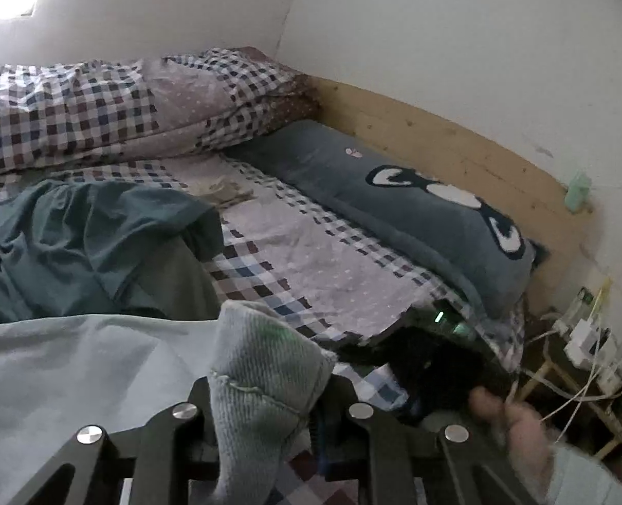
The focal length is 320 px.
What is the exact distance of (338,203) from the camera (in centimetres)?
85.3

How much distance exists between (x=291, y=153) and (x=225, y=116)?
0.24m

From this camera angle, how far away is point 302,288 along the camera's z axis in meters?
0.51

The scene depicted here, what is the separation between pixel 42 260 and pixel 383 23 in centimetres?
132.8

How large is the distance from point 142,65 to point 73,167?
39.0cm

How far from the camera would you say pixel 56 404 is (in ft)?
0.55

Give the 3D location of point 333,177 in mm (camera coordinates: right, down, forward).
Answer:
(68, -215, 891)

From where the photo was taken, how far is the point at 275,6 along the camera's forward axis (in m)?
1.21

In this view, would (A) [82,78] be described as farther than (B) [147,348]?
Yes

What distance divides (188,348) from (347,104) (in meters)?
1.15

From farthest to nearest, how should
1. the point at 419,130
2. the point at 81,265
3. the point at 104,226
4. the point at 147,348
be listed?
the point at 419,130 → the point at 104,226 → the point at 81,265 → the point at 147,348

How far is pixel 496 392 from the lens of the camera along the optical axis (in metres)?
0.21

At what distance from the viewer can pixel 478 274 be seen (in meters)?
0.61

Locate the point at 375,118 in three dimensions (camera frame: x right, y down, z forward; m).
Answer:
(0.249, -0.495, 1.085)

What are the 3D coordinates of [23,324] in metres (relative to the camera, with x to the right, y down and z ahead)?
(-0.261, 0.064, 0.194)

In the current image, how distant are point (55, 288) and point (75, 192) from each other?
0.422 ft

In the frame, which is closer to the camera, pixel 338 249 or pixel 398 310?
pixel 398 310

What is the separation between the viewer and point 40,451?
0.13m

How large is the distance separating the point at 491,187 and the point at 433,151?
0.753 feet

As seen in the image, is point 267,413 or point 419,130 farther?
point 419,130

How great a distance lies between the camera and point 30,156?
472 millimetres

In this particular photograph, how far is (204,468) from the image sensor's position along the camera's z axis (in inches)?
2.34

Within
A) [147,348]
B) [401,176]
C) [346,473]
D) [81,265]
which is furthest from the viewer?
[401,176]
